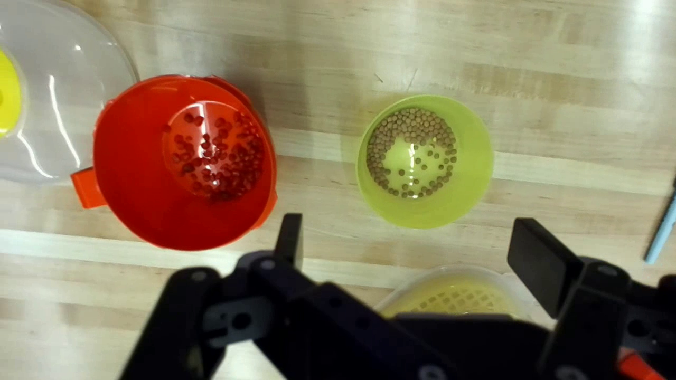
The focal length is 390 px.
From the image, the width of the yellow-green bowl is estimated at 11.9 centimetres.
